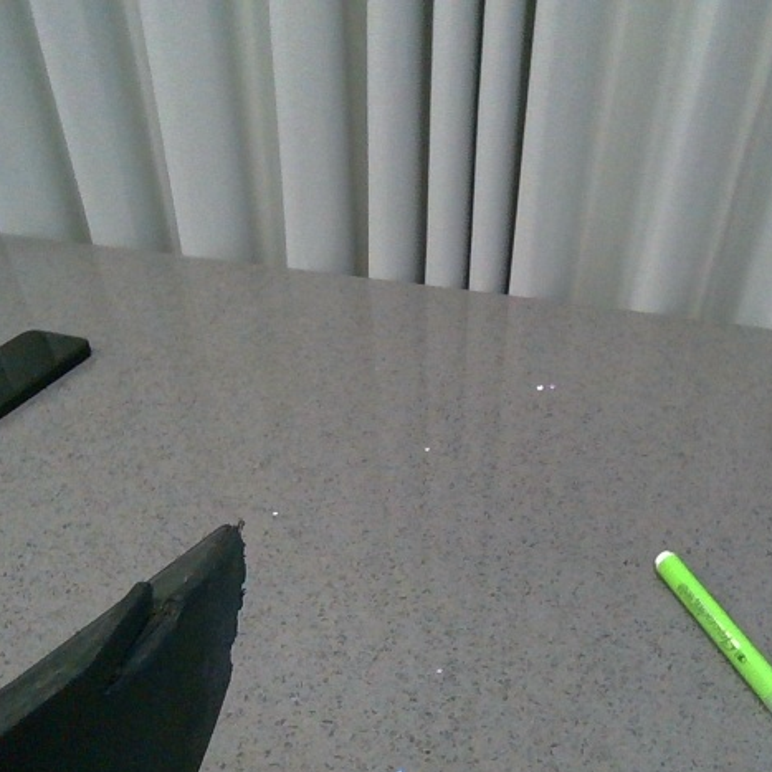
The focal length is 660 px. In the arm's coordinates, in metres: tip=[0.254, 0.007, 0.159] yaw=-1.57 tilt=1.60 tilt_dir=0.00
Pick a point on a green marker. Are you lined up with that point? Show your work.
Green marker: pixel (766, 681)
Where the gripper would land if it went straight down: below the image
Gap right in the image ≈ 0.160 m
Gap up in the image ≈ 0.146 m
Image right, in the arm's axes = (cos(yaw), sin(yaw)) = (cos(-1.57), sin(-1.57)) = (0.001, -1.000)
Image up, in the arm's axes = (-sin(yaw), cos(yaw)) = (1.000, 0.001)
Move = gap right * image right + gap up * image up = 0.160 * (0.001, -1.000) + 0.146 * (1.000, 0.001) = (0.146, -0.160) m
Goal = tip + move = (0.254, 0.007) + (0.146, -0.160) = (0.400, -0.153) m
Length of the move = sqrt(0.146^2 + (-0.160)^2) = 0.217 m
Lined up (within 0.02 m)? 0.217 >= 0.02, so no
